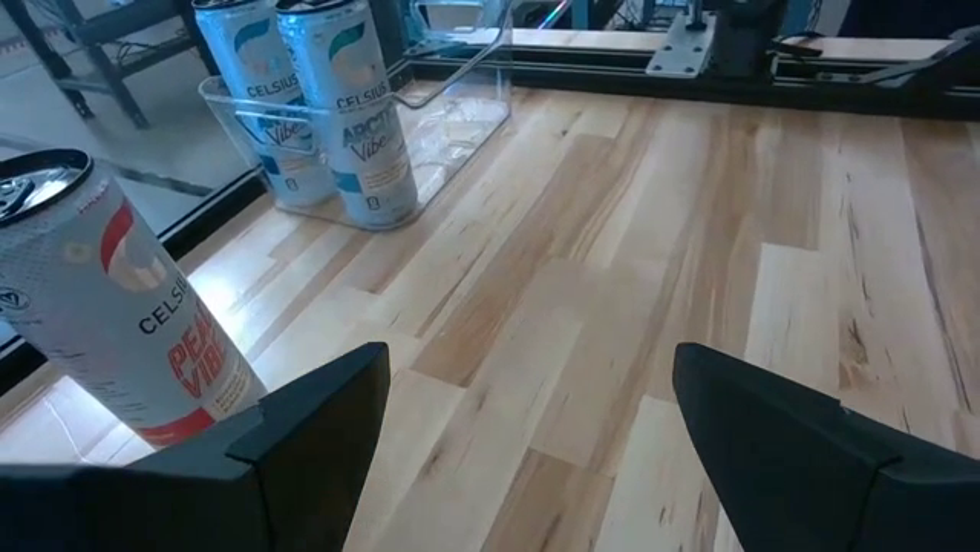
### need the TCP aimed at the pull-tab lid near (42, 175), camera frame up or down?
up

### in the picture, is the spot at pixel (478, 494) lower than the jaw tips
yes

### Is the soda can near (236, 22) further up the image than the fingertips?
yes

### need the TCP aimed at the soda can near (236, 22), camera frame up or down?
up

